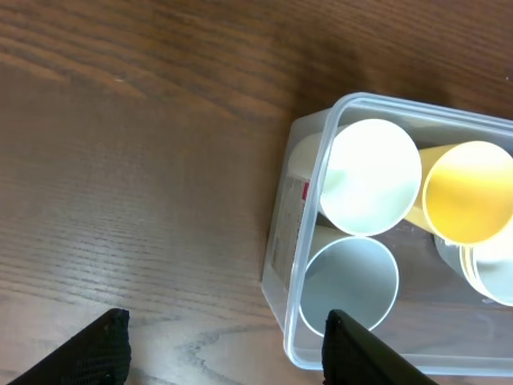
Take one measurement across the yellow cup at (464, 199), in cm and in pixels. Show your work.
Real size ≈ 7.3 cm
Endpoints: (456, 242), (476, 141)
Apparent size = √((476 − 456)² + (242 − 141)²) = 103 px
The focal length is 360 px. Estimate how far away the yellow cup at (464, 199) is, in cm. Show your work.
Distance = focal length × real size ÷ apparent size = 360 × 7.3 ÷ 103 = 25.5 cm
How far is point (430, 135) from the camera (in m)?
0.262
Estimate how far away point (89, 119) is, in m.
0.285
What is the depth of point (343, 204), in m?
0.249
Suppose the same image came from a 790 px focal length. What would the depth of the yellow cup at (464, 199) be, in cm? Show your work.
Distance = focal length × real size ÷ apparent size = 790 × 7.3 ÷ 103 = 56.0 cm
